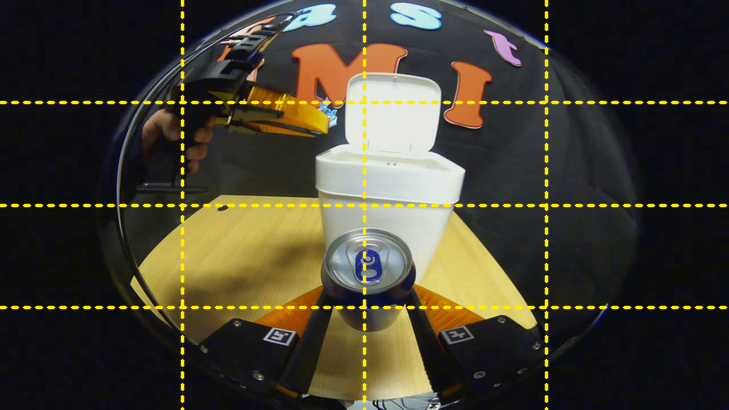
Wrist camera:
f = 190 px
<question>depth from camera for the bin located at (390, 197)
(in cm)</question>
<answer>I'd say 20.8 centimetres.</answer>
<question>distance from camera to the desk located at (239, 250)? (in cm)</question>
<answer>38.5 centimetres from the camera.</answer>
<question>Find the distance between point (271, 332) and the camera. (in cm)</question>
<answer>6.3 centimetres, roughly.</answer>
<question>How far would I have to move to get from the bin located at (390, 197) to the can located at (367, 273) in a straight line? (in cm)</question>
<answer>I'd say 12.2 centimetres.</answer>
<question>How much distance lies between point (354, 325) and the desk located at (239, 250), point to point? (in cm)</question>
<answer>I'd say 41.2 centimetres.</answer>
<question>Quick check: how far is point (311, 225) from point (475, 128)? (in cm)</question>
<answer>It's about 66.7 centimetres.</answer>
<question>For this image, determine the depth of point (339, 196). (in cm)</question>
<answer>Roughly 21.7 centimetres.</answer>
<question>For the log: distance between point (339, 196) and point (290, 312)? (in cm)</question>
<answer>Roughly 15.6 centimetres in a straight line.</answer>
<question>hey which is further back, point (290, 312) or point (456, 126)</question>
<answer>Point (456, 126) is deeper.</answer>
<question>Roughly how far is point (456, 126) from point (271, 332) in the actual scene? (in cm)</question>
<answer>It comes to 68.7 centimetres.</answer>
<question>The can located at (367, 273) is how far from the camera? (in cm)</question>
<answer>Looks like 10.6 centimetres.</answer>
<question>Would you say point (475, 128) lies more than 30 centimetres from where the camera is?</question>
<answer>Yes.</answer>
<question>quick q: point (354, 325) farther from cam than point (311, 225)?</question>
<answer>No.</answer>
